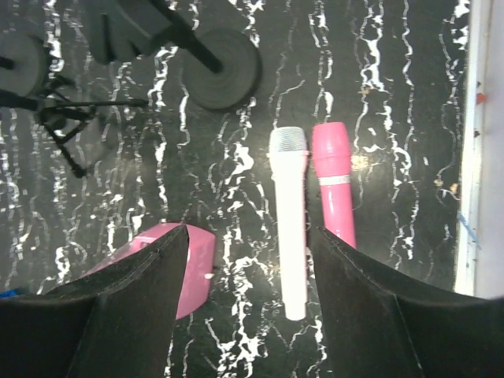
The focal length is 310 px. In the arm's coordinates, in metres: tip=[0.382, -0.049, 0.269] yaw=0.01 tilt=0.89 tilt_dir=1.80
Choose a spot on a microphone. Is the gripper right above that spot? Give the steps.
Microphone: at (287, 153)
Going straight down, the gripper lands at: (301, 207)
Offset right in the picture ≈ -0.013 m
Offset up in the picture ≈ 0.062 m
Picture right, in the arm's axes = (cos(yaw), sin(yaw)) = (cos(0.01), sin(0.01)) = (1.000, 0.010)
Picture up, in the arm's axes = (-sin(yaw), cos(yaw)) = (-0.010, 1.000)
Move = offset right × picture right + offset up × picture up = -0.013 × (1.000, 0.010) + 0.062 × (-0.010, 1.000) = (-0.014, 0.062) m
Goal = tip + move = (0.382, -0.049) + (-0.014, 0.062) = (0.368, 0.013) m
Distance to move = √((-0.014)² + 0.062²) = 0.064 m
Lined up (within 0.02 m)? 0.064 ≥ 0.02, so no
